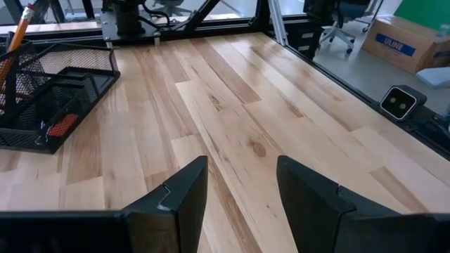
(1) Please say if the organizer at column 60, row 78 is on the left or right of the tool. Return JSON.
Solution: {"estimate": "left"}
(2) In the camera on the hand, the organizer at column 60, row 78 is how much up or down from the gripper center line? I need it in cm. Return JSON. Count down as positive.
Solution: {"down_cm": -1.1}
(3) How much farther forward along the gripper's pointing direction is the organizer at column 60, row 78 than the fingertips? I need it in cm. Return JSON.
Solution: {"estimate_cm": 24.5}
